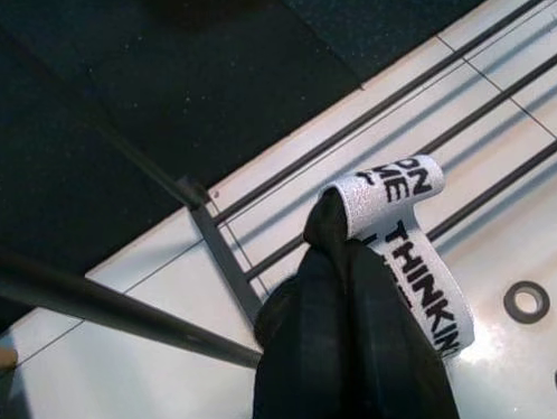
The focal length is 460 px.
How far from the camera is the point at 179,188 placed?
0.661m

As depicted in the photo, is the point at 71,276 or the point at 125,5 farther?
the point at 125,5

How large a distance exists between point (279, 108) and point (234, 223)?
241mm

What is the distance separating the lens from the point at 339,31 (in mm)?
898

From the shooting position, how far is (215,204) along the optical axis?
2.715ft

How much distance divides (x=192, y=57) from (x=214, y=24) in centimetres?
9.4

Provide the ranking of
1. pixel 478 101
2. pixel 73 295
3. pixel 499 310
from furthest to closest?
pixel 478 101
pixel 499 310
pixel 73 295

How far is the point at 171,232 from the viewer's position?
827 mm

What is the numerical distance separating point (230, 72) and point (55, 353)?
61.3 cm

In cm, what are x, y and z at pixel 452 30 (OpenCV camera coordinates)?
(33.2, -34.0, 84.1)

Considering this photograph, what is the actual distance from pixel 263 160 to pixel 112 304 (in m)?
0.620

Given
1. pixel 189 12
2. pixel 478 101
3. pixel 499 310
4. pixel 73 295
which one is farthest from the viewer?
pixel 189 12

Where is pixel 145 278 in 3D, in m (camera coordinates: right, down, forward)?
(-0.228, 0.119, 0.800)

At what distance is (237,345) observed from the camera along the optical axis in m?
0.392

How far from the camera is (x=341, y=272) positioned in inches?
3.24

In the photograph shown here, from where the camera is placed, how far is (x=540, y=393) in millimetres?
579

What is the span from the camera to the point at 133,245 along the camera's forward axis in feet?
2.744

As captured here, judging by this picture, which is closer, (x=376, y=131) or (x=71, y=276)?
(x=71, y=276)

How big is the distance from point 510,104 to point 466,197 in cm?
19.4

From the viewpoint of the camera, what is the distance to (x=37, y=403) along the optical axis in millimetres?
773

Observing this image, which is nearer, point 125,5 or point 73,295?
point 73,295

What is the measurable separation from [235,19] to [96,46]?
334 mm

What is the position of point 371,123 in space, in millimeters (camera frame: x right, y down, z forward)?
(169, -154, 808)
